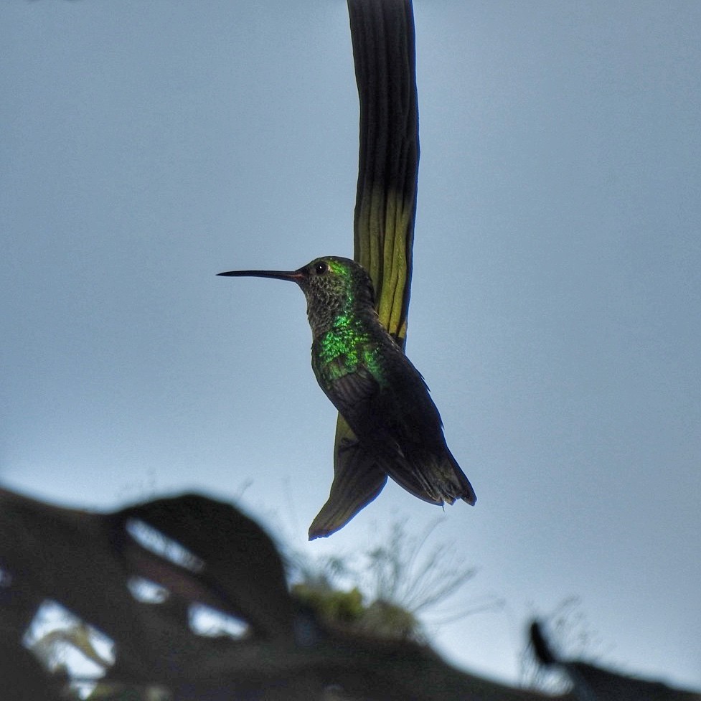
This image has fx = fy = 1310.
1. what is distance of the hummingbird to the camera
Estimated at 32.5 cm.
